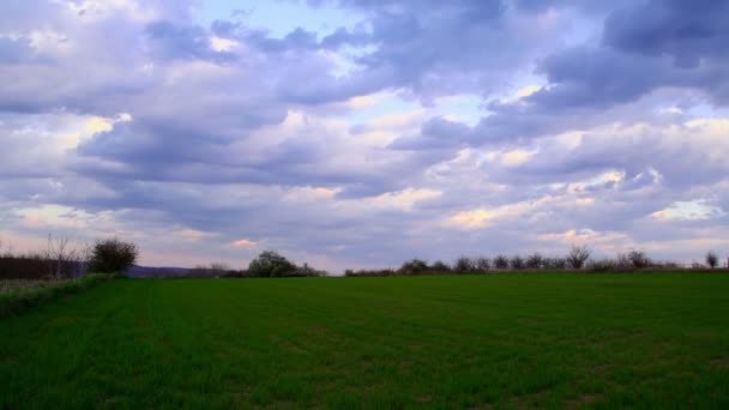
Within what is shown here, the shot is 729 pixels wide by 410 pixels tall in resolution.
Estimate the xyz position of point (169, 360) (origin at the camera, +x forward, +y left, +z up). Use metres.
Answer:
(9.34, 3.54, -2.82)

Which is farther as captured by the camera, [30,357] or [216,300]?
[216,300]

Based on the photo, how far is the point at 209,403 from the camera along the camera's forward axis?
6.69 m

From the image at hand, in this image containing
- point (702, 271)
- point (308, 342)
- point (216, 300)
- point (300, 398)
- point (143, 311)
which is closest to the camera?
point (300, 398)

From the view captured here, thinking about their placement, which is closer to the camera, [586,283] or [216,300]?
[216,300]

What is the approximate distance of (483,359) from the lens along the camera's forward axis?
31.5 ft

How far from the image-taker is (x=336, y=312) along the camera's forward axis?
1867 cm

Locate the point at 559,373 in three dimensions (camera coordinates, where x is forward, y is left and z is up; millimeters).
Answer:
(8312, -3151, -2724)

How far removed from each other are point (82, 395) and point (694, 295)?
24873 millimetres

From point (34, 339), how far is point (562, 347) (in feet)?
38.2

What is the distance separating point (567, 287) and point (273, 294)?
17920 millimetres

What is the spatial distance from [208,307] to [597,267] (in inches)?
1775

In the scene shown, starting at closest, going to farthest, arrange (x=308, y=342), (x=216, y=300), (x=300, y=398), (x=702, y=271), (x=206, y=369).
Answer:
1. (x=300, y=398)
2. (x=206, y=369)
3. (x=308, y=342)
4. (x=216, y=300)
5. (x=702, y=271)

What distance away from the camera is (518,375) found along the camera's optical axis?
8.20 m

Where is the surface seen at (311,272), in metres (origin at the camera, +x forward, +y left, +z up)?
(77.56, 8.05, -10.22)

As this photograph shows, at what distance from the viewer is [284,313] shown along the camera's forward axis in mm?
18438

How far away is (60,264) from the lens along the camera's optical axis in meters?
44.0

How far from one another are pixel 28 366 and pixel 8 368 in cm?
28

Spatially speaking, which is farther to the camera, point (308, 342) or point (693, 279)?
point (693, 279)

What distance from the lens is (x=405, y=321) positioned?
15.5 meters

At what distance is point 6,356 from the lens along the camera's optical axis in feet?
31.5

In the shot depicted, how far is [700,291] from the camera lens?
25156mm

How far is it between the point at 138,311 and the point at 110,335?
716 centimetres
